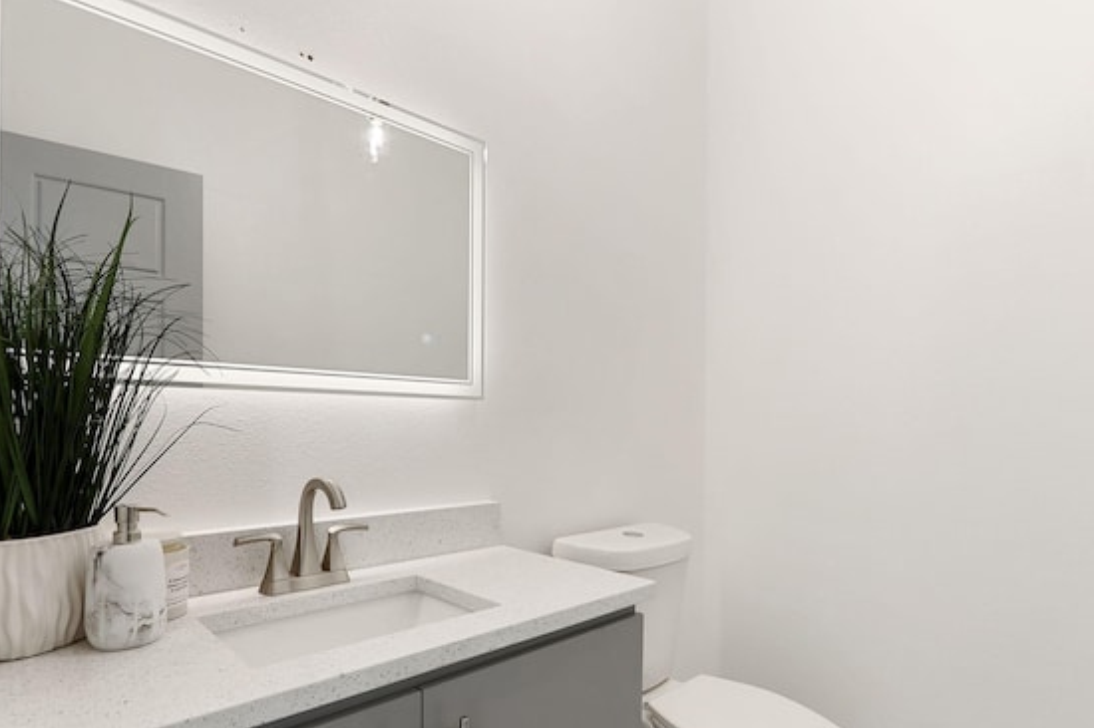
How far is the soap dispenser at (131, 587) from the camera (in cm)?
75.4
